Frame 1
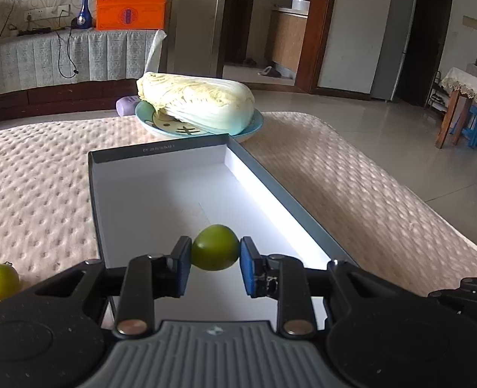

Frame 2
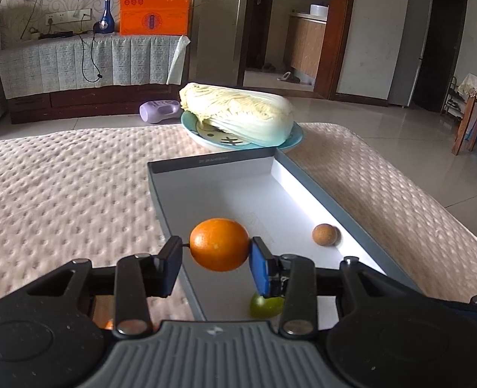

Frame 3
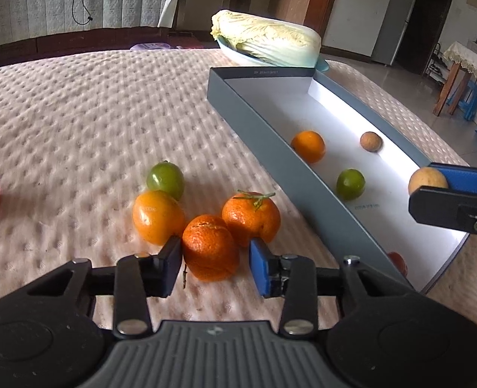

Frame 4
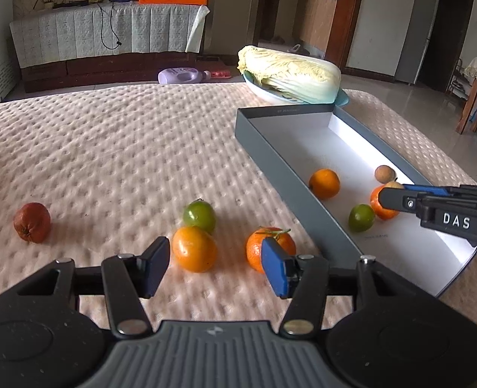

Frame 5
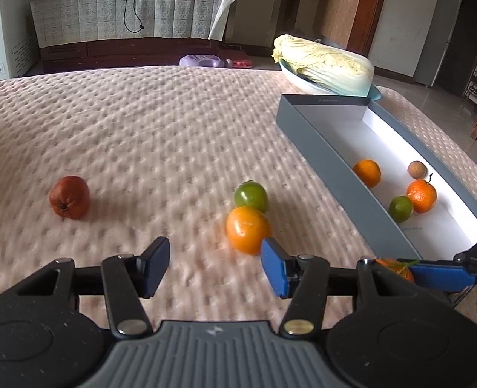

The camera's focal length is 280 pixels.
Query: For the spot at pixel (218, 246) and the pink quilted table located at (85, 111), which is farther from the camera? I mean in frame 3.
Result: pink quilted table located at (85, 111)
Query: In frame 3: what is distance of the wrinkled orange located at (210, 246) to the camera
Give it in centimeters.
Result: 14.6
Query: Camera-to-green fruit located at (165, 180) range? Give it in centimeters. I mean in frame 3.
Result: 18.8
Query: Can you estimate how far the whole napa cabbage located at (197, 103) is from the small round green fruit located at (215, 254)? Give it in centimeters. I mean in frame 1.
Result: 29.3
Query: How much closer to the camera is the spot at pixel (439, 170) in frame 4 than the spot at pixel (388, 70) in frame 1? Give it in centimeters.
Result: 229.2
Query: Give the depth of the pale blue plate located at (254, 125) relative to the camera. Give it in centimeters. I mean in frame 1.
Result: 41.4
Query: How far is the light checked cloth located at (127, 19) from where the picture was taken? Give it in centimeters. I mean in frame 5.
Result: 127.4
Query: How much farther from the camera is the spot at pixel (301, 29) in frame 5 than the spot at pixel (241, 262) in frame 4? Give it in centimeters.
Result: 280.4
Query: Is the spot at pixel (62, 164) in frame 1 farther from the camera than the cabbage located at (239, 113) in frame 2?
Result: No
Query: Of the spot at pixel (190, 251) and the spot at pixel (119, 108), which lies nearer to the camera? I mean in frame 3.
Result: spot at pixel (190, 251)
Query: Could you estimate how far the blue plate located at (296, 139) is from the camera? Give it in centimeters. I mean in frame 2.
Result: 43.1
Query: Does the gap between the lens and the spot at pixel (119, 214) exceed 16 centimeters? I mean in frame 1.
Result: Yes
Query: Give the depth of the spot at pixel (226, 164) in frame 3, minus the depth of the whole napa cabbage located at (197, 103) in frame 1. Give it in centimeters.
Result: -13.7
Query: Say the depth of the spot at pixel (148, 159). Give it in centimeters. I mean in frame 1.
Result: 30.3
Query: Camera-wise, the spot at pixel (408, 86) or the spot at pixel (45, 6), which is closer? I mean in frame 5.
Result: spot at pixel (45, 6)
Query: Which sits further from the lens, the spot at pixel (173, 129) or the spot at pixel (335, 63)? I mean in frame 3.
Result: spot at pixel (335, 63)
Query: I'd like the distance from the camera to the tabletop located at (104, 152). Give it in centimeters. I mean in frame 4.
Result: 30.1
